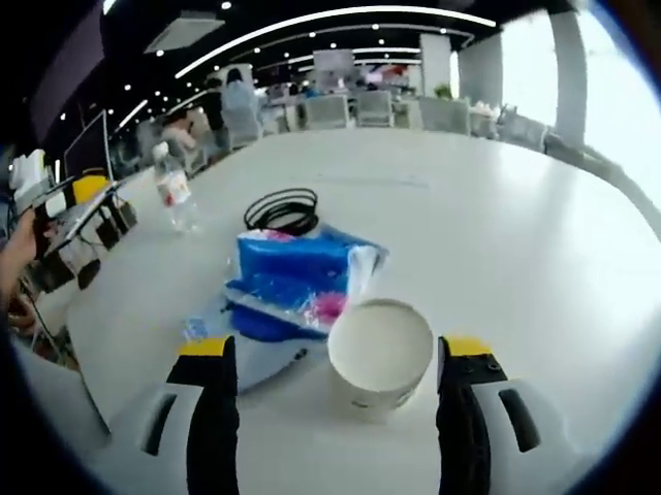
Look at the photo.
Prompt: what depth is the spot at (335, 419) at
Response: 12.3 centimeters.

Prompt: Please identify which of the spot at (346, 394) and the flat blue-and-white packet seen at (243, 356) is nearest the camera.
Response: The spot at (346, 394).

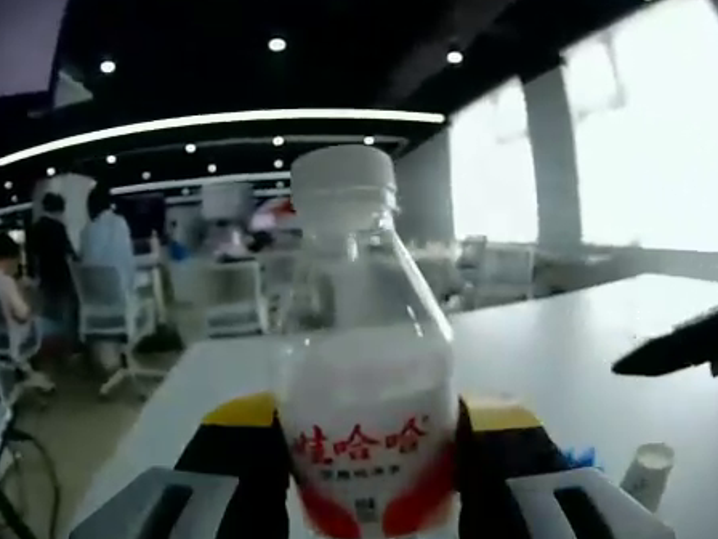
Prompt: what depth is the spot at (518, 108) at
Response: 299.5 centimeters.

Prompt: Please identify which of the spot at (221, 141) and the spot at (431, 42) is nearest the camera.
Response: The spot at (431, 42).

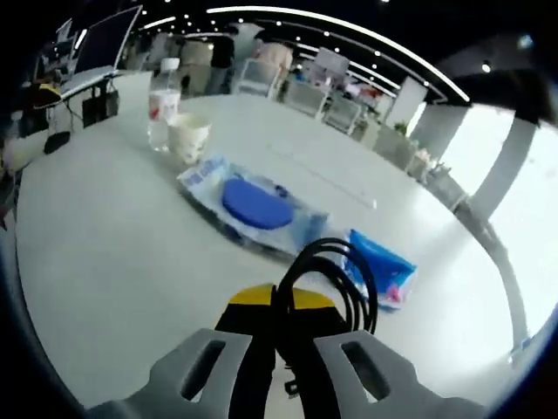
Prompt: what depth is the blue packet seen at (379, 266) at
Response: 22.3 centimeters.

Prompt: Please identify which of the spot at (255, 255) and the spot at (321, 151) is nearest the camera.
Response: The spot at (255, 255).

